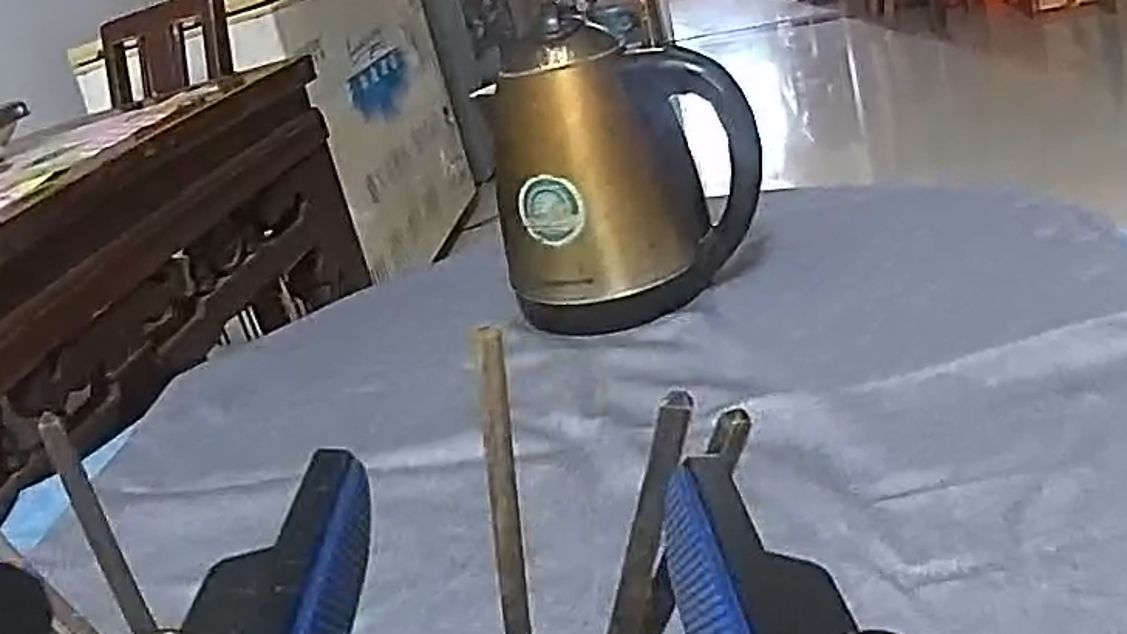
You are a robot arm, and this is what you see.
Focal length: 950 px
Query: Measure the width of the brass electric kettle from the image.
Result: I'd put it at 19.4 cm.
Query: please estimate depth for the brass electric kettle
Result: The depth is 66.9 cm.
